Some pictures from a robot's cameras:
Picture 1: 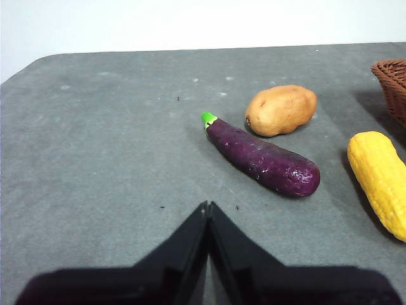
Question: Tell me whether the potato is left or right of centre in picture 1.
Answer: right

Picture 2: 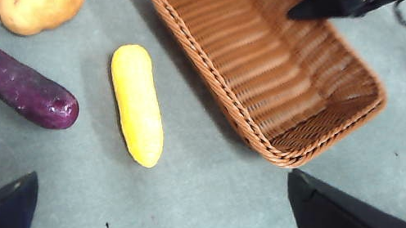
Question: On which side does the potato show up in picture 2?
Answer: left

